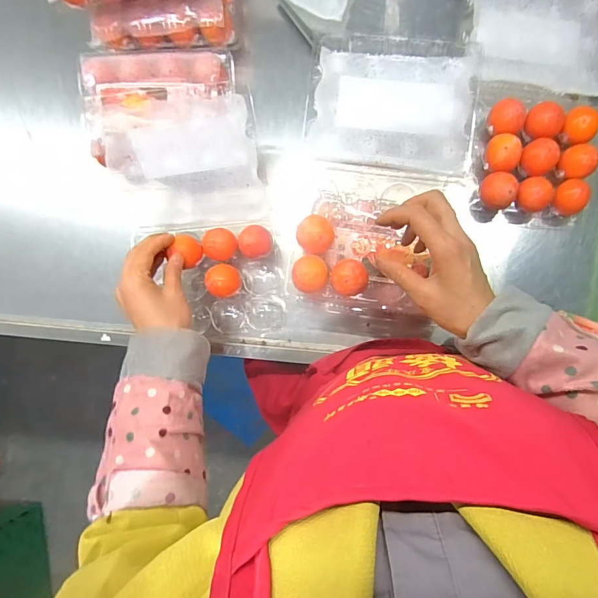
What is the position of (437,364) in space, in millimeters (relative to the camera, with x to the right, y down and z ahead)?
(119, 56, 328)

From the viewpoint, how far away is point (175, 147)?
55.1 centimetres

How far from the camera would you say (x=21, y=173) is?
65.0 centimetres

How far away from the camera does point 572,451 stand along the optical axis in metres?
0.19

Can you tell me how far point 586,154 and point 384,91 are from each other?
0.849 ft

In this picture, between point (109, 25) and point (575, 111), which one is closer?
point (575, 111)

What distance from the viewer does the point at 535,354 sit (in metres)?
0.32

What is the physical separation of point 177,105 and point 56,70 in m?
0.23

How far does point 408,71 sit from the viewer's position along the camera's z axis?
491 mm

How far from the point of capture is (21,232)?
2.123 feet

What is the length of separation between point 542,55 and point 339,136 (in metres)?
0.29

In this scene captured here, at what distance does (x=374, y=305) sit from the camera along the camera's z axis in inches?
19.10

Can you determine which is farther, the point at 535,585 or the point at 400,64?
the point at 400,64

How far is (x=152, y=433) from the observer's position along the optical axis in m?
0.40

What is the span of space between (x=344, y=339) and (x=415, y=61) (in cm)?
35.1

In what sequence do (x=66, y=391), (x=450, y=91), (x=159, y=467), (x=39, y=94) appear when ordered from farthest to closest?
(x=66, y=391) > (x=39, y=94) > (x=450, y=91) > (x=159, y=467)

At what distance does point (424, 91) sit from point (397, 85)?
33 millimetres

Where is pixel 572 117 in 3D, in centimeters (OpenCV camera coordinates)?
(34.3, -22.5, 48.0)

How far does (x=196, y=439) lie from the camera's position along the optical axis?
443 millimetres

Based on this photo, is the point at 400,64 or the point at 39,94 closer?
the point at 400,64

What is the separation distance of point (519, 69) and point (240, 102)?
361mm

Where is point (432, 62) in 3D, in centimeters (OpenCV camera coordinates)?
(16.0, -27.6, 48.1)

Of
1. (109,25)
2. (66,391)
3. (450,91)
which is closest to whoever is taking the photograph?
(450,91)
